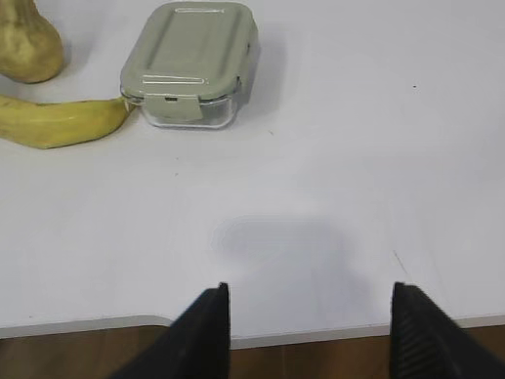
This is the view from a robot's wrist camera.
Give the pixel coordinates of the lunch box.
(189, 61)
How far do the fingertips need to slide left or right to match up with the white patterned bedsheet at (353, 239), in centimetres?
I can't answer that: there isn't a white patterned bedsheet in the photo.
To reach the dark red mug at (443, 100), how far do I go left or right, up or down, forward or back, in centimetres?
There isn't a dark red mug in this view.
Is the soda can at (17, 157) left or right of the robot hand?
I don't see the soda can anywhere in the frame.
